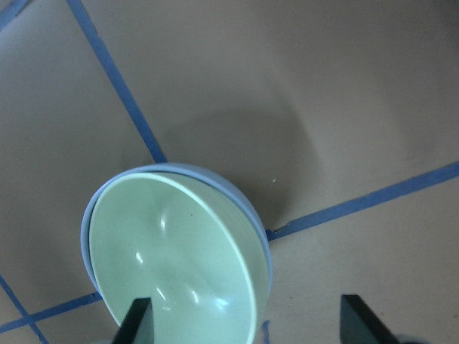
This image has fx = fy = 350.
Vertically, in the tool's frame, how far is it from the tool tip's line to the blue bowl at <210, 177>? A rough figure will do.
Roughly 5 centimeters up.
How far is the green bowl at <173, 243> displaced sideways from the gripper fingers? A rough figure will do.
About 5 centimeters left, I think.
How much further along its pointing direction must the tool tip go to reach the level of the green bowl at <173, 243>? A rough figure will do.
Around 12 centimeters forward.
